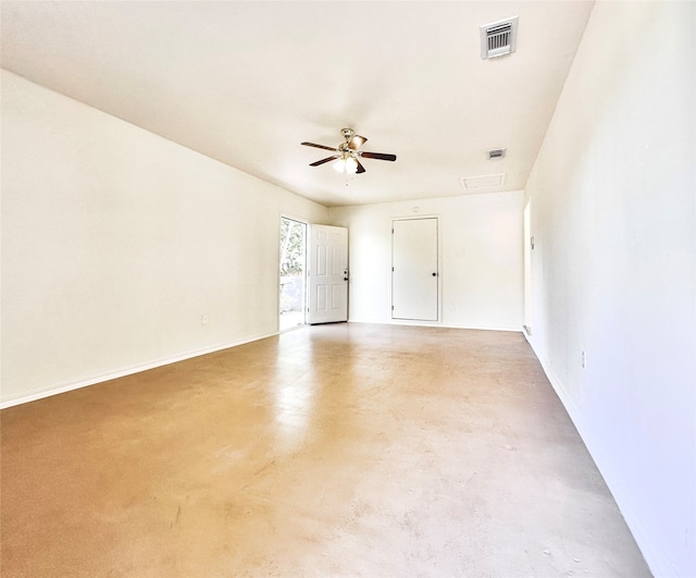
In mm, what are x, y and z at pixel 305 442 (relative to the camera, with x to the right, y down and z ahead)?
(-252, 898, 1983)

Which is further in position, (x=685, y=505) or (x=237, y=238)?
(x=237, y=238)

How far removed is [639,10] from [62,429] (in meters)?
3.59

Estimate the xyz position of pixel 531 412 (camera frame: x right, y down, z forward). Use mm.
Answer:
(1301, 873, 2404)

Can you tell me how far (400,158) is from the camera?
4.22 m

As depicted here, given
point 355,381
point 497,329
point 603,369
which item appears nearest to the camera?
point 603,369

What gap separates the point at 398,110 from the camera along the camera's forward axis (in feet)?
9.83

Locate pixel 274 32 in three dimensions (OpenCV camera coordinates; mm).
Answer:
(-443, -1547, 2041)

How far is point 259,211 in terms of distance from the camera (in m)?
5.17

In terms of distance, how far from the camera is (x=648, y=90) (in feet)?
3.84

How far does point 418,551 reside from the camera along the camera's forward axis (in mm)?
1194

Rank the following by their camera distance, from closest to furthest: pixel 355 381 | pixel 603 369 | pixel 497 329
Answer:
pixel 603 369, pixel 355 381, pixel 497 329

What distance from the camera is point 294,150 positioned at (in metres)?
3.96

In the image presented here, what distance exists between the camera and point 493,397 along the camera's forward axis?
2.68m

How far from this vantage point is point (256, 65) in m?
2.37

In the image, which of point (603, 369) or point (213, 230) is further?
point (213, 230)

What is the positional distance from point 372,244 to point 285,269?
9.72ft

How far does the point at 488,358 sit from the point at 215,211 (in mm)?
3819

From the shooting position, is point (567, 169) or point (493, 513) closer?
point (493, 513)

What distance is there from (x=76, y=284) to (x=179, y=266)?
108 centimetres

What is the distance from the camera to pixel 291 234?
355 inches

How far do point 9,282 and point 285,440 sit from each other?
93.7 inches

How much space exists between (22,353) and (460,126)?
4.21 m
